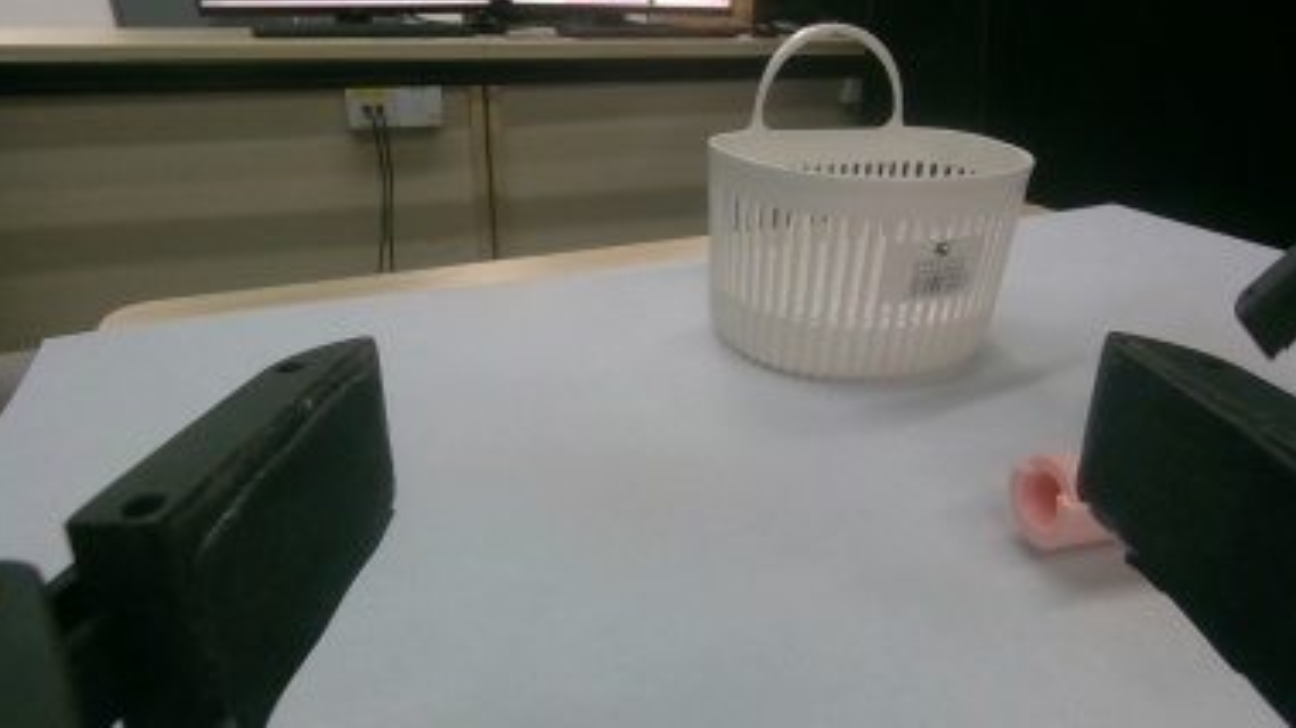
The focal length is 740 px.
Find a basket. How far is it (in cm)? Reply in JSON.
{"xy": [863, 217], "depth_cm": 31.3}
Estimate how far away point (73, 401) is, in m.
0.32
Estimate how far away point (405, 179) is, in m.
1.44
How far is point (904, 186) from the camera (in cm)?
30.7
